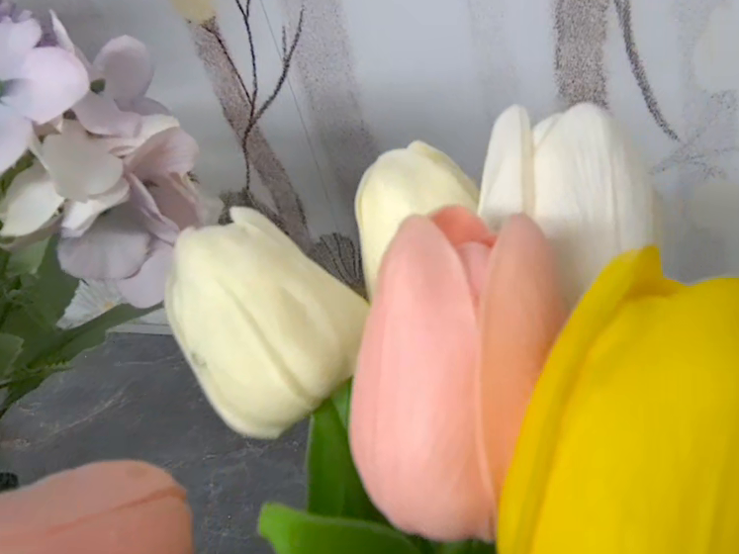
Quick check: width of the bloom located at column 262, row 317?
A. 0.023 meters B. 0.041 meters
B.
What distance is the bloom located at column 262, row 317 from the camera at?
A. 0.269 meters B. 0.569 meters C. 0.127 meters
C.
